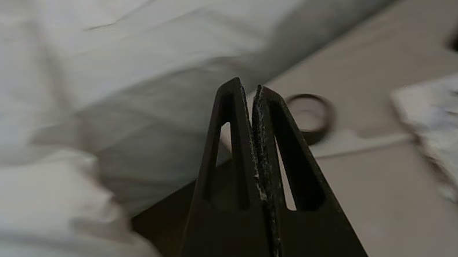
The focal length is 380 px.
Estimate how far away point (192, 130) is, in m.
0.47
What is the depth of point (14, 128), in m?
0.31
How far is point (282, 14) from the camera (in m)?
0.46
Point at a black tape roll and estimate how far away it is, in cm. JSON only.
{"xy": [327, 119], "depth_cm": 39.4}
